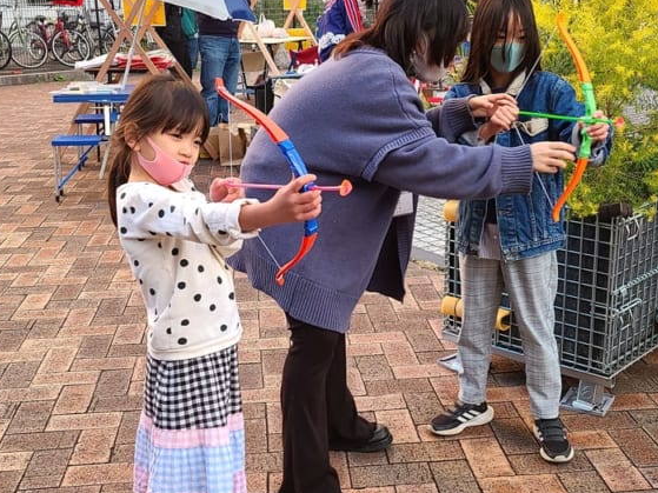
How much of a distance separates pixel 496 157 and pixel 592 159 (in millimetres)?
577

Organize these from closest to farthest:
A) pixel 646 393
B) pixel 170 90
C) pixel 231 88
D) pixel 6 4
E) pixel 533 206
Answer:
1. pixel 170 90
2. pixel 533 206
3. pixel 646 393
4. pixel 231 88
5. pixel 6 4

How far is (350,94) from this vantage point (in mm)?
2398

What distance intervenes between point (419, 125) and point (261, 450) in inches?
57.4

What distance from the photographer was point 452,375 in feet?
12.6

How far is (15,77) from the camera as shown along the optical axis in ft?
52.1

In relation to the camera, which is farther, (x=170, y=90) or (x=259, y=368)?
(x=259, y=368)

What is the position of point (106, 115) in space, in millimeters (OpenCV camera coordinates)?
(-1830, -1077, 7361)

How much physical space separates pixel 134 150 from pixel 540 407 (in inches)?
71.0

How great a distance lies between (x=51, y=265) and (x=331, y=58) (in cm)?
337

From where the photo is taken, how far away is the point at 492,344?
351cm

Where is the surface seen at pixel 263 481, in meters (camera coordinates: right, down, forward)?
(-0.23, 0.82, 3.05)

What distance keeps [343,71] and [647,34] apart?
1434 millimetres

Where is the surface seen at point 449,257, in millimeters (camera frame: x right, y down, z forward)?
(539, 48, 3893)

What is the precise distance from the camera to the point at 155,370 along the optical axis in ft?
7.17

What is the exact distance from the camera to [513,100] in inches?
109

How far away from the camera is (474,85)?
3027 millimetres

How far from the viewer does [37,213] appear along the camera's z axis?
6.65 meters

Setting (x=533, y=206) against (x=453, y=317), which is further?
(x=453, y=317)

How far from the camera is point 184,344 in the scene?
2.14m

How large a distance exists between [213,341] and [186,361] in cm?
8

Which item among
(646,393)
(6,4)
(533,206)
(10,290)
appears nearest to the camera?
(533,206)

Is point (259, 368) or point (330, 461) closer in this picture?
point (330, 461)
